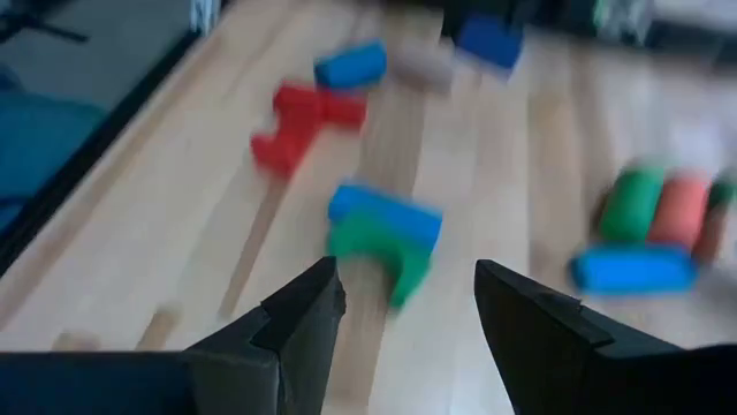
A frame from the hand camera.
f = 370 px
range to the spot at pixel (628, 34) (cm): 40
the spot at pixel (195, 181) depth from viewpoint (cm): 27
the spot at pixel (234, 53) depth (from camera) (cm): 36
